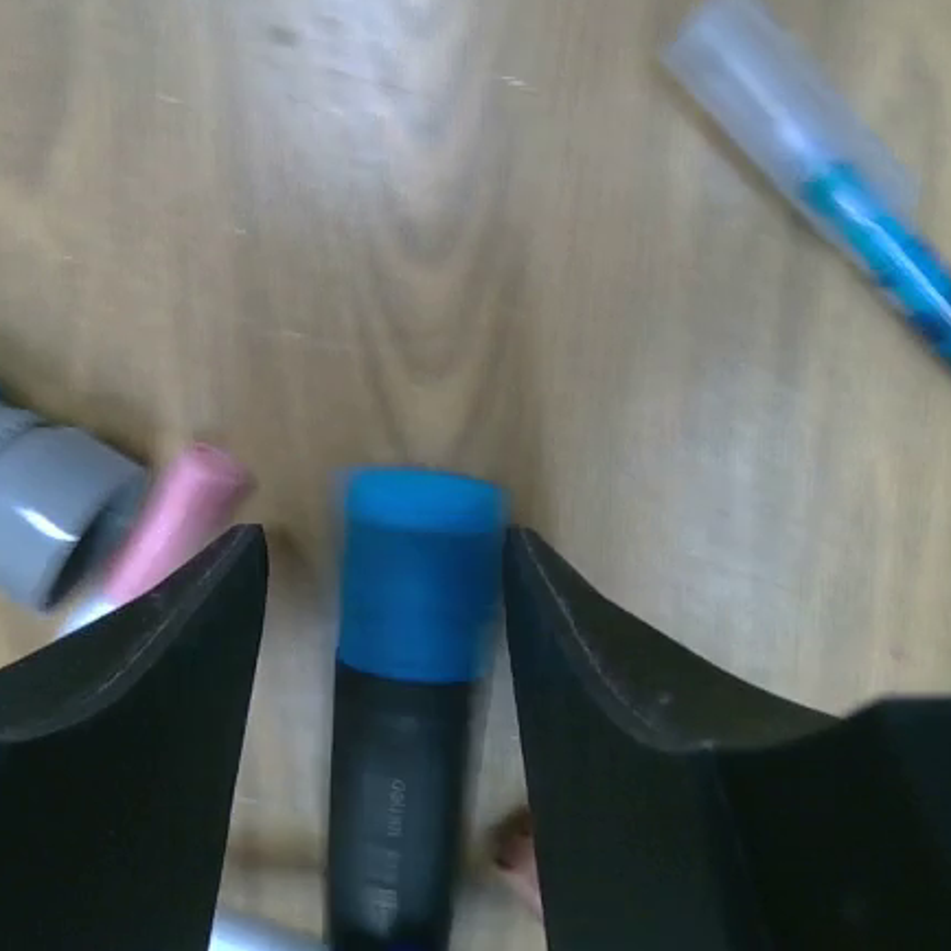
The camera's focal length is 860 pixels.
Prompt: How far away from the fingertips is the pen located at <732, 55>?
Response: Approximately 9.5 cm.

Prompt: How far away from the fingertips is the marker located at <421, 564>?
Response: Approximately 1.7 cm.

